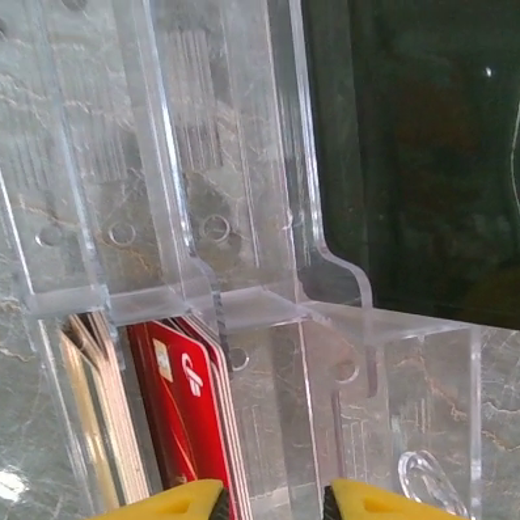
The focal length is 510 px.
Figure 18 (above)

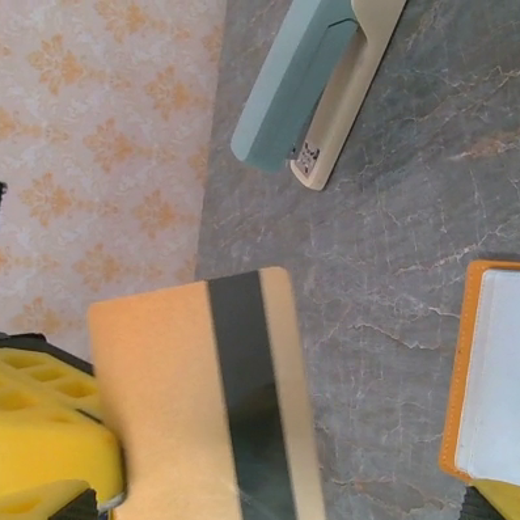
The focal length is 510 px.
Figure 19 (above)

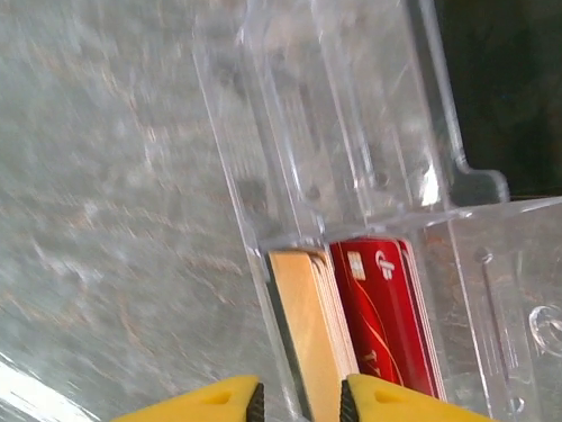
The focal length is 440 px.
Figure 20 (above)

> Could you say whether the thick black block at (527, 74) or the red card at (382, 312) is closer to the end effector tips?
the red card
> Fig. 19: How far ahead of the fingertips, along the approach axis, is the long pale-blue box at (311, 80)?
10.6 in
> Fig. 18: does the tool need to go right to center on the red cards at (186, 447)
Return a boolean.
false
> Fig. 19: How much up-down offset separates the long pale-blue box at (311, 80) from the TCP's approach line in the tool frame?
up 2.5 in
